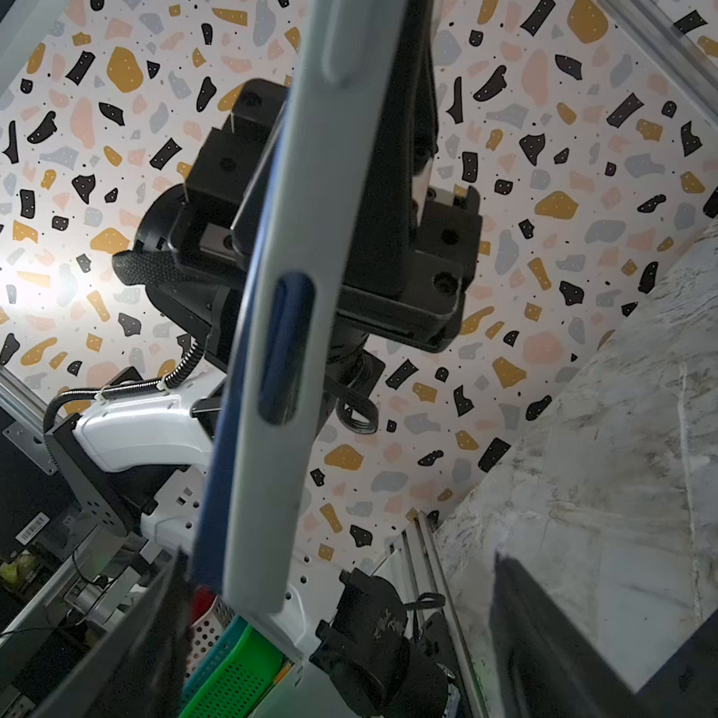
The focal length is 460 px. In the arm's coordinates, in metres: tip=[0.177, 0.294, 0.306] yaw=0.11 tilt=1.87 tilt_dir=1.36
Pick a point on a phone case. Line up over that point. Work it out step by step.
Phone case: pixel (306, 217)
Where the gripper would land: below the image
Gap right in the image: about 0.044 m
Gap up in the image: about -0.032 m (as if seen from straight overhead; perspective puts the point's pixel above the landing spot)
Image right, in the arm's axes = (cos(yaw), sin(yaw)) = (cos(0.11), sin(0.11)) = (0.994, 0.110)
Image up, in the arm's axes = (-sin(yaw), cos(yaw)) = (-0.110, 0.994)
Move = gap right * image right + gap up * image up = 0.044 * (0.994, 0.110) + (-0.032) * (-0.110, 0.994) = (0.047, -0.027) m
New position = tip + move = (0.177, 0.294) + (0.047, -0.027) = (0.224, 0.267) m
Length of the move = sqrt(0.047^2 + (-0.027)^2) = 0.054 m
Lined up before moving (within 0.02 m)? 0.054 >= 0.02, so no
